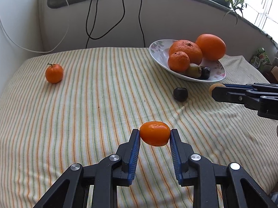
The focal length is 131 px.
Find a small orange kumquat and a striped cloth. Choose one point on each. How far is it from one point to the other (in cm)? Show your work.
Small orange kumquat: pixel (155, 133), depth ≈ 10.9 cm
Striped cloth: pixel (93, 117), depth ≈ 16.4 cm
Offset in the image plane ≈ 8.4 cm
Depth offset = 16.4 - 10.9 = 5.5 cm
Distance = sqrt(offset in the image plane^2 + depth offset^2) = sqrt(8.4^2 + 5.5^2) = 10.0 cm
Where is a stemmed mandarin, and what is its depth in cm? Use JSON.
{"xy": [54, 73], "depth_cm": 17.8}
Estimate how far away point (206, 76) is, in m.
0.24
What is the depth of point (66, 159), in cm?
11.3
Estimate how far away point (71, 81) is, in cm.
20.3
